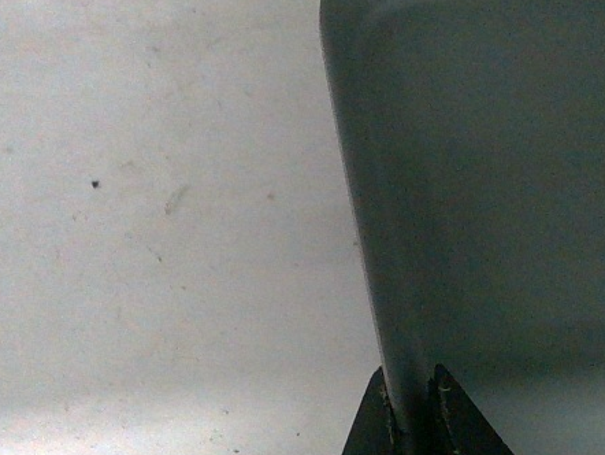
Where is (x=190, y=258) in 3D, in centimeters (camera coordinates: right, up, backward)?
(-3.3, -0.9, -16.7)

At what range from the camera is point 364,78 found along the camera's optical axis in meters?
0.146

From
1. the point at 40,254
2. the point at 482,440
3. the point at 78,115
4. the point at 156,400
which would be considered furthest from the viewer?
the point at 78,115

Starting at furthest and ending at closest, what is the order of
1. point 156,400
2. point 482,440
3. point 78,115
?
1. point 78,115
2. point 156,400
3. point 482,440

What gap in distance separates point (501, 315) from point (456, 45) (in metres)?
0.077

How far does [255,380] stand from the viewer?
0.145m

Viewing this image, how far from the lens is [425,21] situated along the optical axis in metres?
0.153

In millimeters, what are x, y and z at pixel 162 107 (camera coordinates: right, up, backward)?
(-49, 42, -203)

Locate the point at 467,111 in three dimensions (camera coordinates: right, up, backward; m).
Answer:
(0.041, 0.029, -0.136)

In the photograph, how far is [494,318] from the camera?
107mm

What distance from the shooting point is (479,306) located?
109mm

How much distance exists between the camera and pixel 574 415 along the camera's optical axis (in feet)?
0.312

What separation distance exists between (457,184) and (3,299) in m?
0.130

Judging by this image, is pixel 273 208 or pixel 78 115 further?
pixel 78 115

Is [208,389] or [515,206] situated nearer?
[515,206]

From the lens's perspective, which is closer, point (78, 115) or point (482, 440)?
point (482, 440)

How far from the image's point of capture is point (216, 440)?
0.450 ft

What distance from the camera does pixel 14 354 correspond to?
15.5cm

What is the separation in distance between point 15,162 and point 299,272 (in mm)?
103

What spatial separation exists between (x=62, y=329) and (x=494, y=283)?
11.6 cm

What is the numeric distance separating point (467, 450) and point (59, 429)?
11.0cm

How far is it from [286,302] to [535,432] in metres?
0.079

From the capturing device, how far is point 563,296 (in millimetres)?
107
